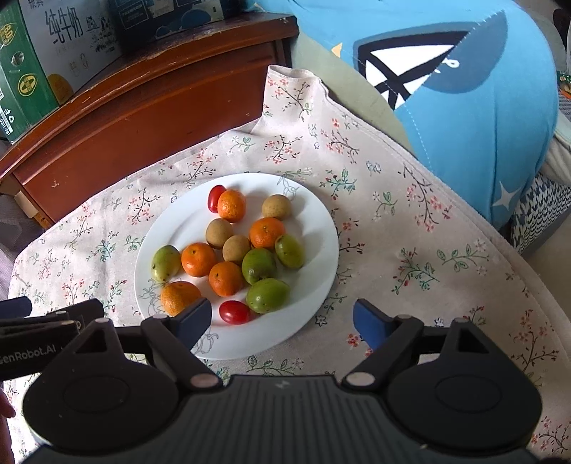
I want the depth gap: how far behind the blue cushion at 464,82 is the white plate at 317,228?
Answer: 146mm.
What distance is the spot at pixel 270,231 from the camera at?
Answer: 236mm.
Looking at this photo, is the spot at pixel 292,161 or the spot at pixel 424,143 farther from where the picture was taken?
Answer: The spot at pixel 292,161.
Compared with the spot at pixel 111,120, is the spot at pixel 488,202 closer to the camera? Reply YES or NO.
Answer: YES.
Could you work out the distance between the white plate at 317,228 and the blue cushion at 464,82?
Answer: 181mm.
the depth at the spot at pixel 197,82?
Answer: 289mm.
